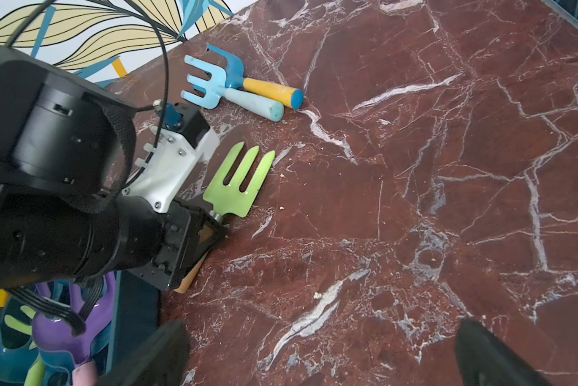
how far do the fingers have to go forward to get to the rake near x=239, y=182 Around 10.1 in to go.
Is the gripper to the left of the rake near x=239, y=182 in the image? No
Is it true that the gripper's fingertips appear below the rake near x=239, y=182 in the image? Yes.
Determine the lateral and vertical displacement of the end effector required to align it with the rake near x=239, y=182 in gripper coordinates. It's 4.1 in to the left and 3.4 in down in the gripper's frame.
